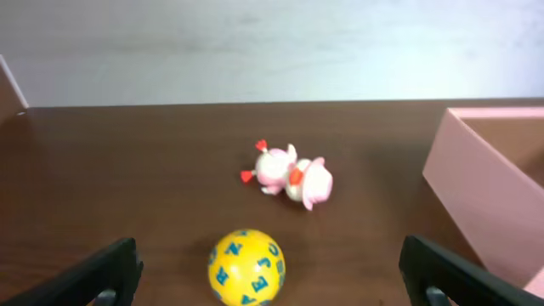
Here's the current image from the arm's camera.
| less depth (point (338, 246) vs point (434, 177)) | Point (338, 246) |
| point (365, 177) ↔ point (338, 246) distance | 132 mm |
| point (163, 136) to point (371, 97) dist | 444 mm |
